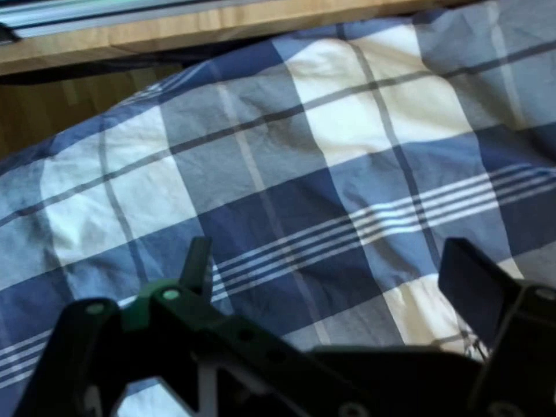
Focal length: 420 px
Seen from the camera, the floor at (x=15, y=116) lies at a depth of 42 in.
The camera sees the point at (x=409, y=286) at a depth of 19 in.
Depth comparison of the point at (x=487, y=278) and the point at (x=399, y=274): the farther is the point at (x=399, y=274).
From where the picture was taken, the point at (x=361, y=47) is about 19 in away.
